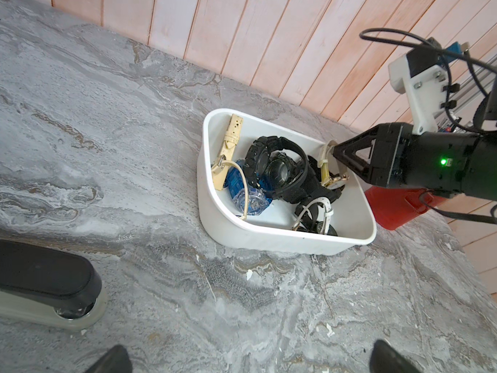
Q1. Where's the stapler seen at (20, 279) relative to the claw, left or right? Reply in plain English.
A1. Measured against the claw, the stapler seen at (20, 279) lies left.

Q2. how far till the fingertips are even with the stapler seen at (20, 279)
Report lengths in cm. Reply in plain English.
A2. The approach depth from the fingertips to the stapler seen at (20, 279) is about 4.8 cm.

